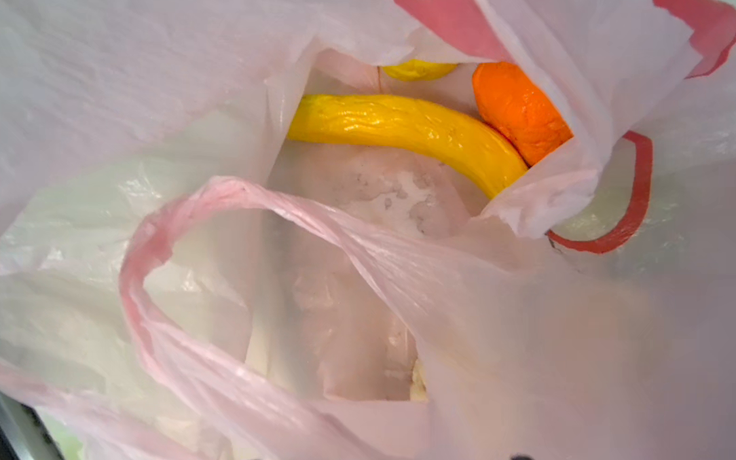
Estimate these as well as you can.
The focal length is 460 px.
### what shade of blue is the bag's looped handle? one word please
pink

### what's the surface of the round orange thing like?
it looks wrinkled and a bit bumpy.

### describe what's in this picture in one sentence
an open, pale pinkish plastic bag with a long curved yellow item that looks like a banana, a round orange item and part of another yellow thing inside.

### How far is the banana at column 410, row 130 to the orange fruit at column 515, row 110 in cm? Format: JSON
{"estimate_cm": 6.1}

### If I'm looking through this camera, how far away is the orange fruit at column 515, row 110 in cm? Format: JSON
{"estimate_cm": 25.9}

